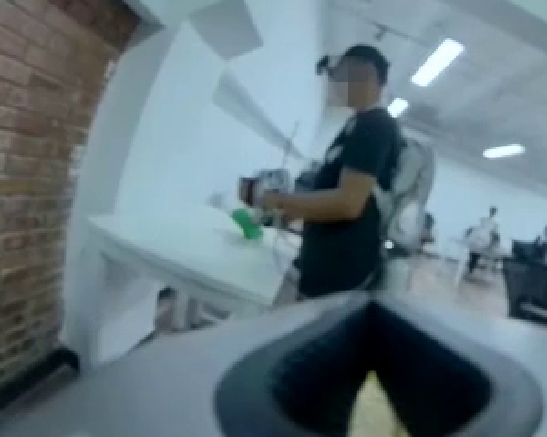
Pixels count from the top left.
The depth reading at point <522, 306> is 1.17 metres.
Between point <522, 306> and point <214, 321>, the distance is 1.81 metres.
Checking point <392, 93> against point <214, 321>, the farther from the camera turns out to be point <392, 93>.
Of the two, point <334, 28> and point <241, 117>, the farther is point <334, 28>.
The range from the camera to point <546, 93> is 1.90 metres.
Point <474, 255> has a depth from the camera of 3.91 metres.
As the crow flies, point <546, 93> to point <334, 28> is 2.82 metres.
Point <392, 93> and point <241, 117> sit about 3.09 metres from each other.
